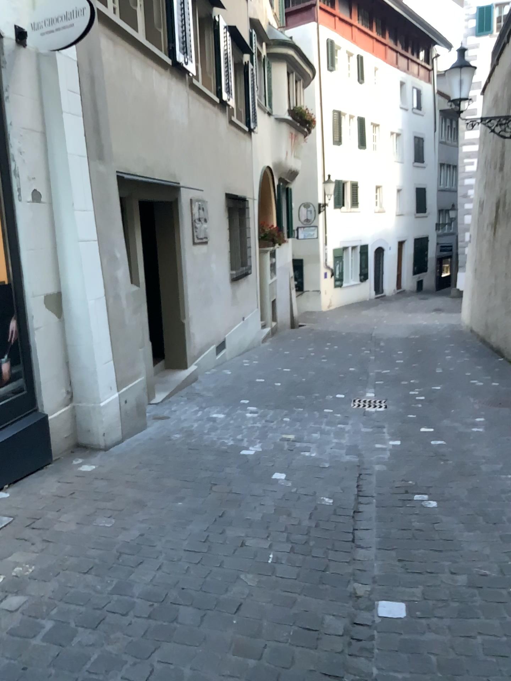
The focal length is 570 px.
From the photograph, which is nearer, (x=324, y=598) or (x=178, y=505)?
(x=324, y=598)

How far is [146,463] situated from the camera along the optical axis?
3.80m

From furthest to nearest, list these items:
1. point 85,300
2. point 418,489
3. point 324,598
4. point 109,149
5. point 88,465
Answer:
1. point 109,149
2. point 85,300
3. point 88,465
4. point 418,489
5. point 324,598

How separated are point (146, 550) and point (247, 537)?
1.60 feet

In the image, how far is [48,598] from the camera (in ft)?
7.18

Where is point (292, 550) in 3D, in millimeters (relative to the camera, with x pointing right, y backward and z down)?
(177, -2645, 1005)

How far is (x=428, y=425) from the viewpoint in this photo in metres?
4.85

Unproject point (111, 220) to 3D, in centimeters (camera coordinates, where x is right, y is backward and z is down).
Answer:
(-106, -428, -84)

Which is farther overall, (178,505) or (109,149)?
(109,149)

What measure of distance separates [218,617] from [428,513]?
1432mm

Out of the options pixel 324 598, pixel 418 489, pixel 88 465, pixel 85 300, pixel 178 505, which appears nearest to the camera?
pixel 324 598

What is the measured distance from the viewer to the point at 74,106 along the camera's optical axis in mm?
3816

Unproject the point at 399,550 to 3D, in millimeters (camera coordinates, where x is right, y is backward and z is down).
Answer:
(671, -2656, 1009)

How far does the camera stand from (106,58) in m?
4.86

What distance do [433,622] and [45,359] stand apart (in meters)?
2.81

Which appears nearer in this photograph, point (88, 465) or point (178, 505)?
point (178, 505)

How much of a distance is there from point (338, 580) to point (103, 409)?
2.25 m

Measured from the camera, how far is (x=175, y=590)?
2275 millimetres

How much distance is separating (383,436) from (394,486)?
1133mm

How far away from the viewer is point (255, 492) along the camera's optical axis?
3352 millimetres

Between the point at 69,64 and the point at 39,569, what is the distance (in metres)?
3.10

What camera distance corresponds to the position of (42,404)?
3.74 metres

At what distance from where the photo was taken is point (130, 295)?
489 cm
